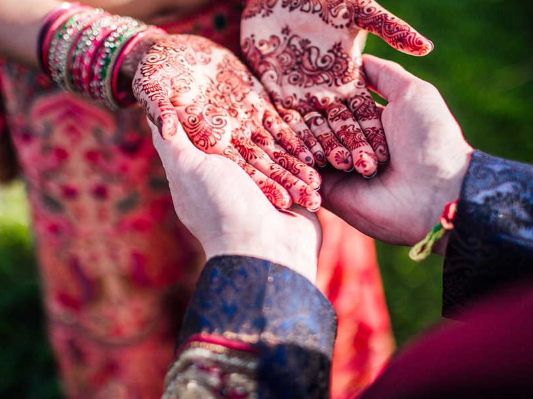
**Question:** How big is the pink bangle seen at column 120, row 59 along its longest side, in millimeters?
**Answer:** Looks like 61 millimeters.

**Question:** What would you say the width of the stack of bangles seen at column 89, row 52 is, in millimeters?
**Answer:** About 65 millimeters across.

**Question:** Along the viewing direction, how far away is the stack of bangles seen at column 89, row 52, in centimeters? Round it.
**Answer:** That's 42 centimeters.

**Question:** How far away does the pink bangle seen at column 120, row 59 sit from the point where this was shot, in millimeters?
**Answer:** Close to 419 millimeters.

